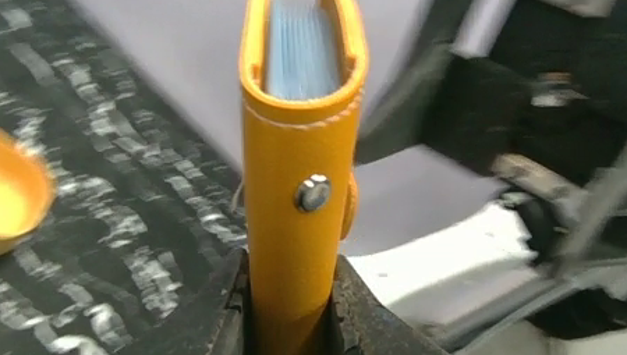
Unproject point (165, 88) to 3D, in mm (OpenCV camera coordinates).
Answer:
(-202, -121, 817)

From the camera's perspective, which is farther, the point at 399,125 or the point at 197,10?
the point at 197,10

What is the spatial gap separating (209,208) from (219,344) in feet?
2.176

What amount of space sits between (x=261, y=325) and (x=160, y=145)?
654 millimetres

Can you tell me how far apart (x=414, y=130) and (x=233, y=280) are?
0.176 m

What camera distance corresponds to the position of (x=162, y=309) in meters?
0.594

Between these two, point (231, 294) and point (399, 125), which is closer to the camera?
point (231, 294)

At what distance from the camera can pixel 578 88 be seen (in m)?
0.273

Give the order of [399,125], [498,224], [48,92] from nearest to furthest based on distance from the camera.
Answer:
[399,125] < [498,224] < [48,92]

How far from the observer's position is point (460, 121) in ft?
0.956

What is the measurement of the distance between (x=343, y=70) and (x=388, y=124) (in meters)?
0.149

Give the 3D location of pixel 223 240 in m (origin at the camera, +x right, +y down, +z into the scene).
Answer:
(-0.109, 0.076, 0.724)

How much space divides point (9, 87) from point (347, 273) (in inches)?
23.74

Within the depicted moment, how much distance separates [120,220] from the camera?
622 millimetres

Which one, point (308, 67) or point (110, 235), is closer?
point (308, 67)

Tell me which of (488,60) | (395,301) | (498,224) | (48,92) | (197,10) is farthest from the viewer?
(197,10)

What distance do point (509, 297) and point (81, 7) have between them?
2.281 ft

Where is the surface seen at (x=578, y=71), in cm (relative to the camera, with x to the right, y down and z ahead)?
(11.9, -4.7, 27.3)

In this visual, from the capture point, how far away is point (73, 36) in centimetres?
73.8

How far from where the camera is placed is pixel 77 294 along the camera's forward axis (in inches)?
20.97

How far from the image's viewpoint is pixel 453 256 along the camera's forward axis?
1.946 ft

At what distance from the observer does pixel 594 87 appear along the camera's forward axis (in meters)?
0.269

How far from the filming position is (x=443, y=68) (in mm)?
265
